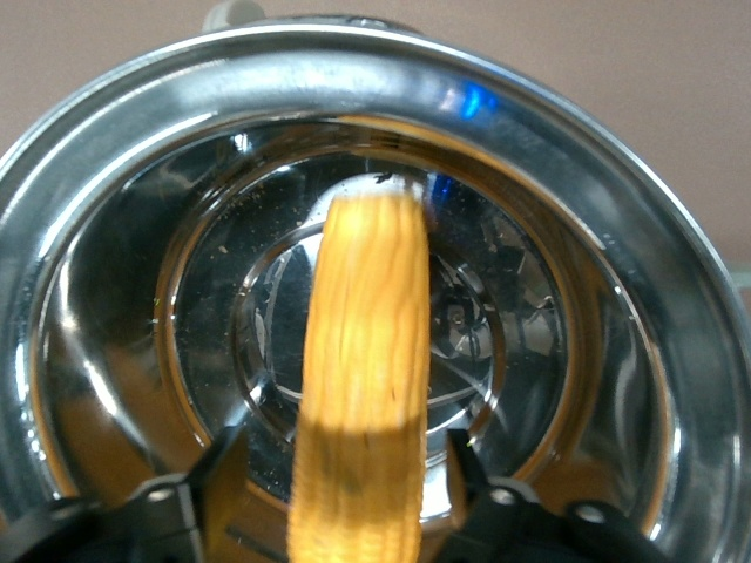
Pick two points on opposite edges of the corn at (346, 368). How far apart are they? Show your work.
Physical size ≈ 4.4 cm
Edge pixels: (303, 366), (428, 374)
Size in the image = √((428 - 303)² + (374 - 366)²) = 125 px
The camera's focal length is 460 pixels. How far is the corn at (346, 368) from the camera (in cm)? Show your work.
Depth = focal length · physical size / size in the image = 460 · 4.4 / 125 = 16.2 cm
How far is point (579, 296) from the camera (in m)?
0.175
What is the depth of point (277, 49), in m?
0.111
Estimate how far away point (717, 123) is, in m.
0.210
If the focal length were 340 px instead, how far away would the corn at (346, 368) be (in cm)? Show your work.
Depth = focal length · physical size / size in the image = 340 · 4.4 / 125 = 12.0 cm
